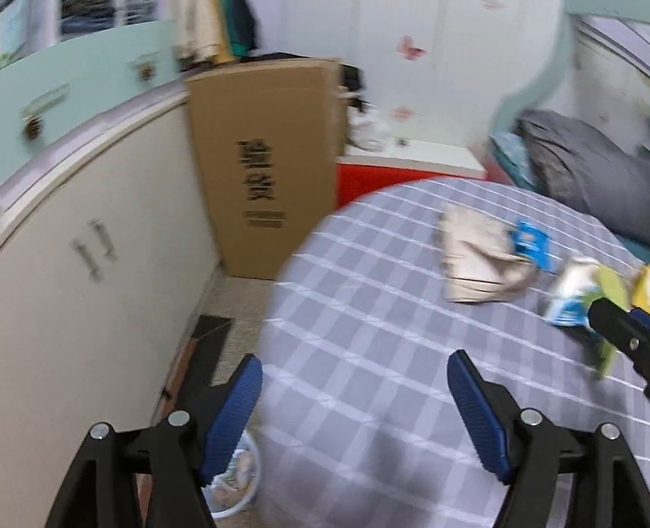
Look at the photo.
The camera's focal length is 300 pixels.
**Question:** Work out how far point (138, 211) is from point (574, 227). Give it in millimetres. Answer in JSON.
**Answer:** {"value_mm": 956}

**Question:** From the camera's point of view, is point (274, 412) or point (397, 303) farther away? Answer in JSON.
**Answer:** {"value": "point (397, 303)"}

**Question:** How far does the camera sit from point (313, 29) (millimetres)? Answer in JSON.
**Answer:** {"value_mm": 1116}

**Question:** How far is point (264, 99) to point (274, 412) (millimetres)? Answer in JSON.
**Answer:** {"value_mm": 815}

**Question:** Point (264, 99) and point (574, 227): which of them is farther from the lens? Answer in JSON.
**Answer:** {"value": "point (264, 99)"}

